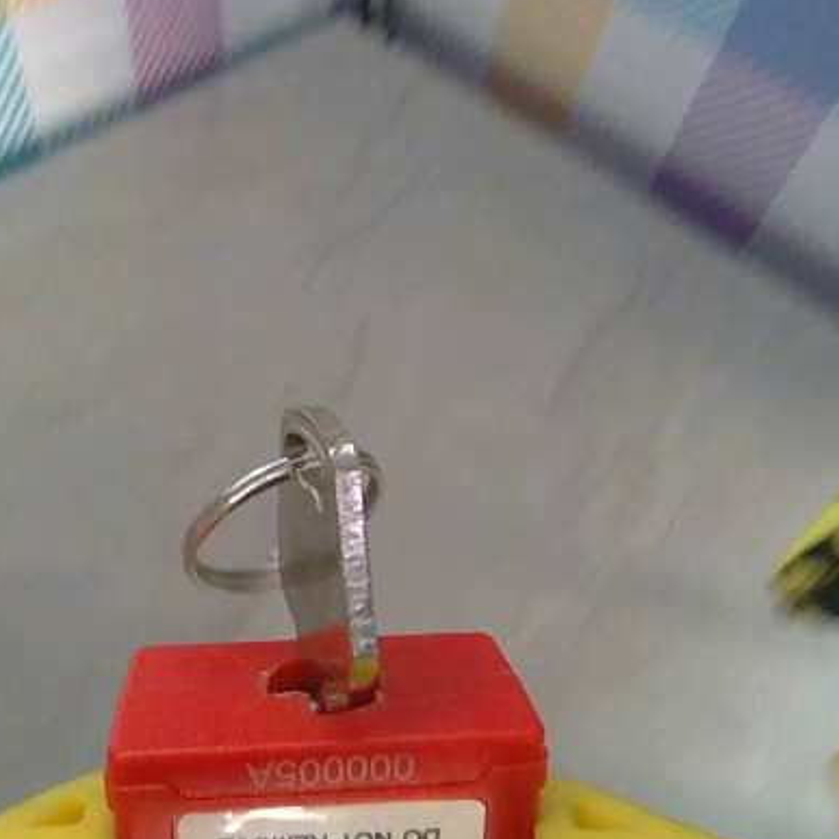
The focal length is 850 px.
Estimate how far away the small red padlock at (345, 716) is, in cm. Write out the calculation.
Physical size ~ 3.7 cm
Edges: (118, 716), (536, 716)
Size in the image = 536 - 118 = 418 px
Distance from the camera = focal length * physical size / size in the image = 850 * 3.7 / 418 = 7.5 cm
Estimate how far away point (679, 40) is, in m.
0.599
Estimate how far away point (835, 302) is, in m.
0.623
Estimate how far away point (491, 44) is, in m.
0.706
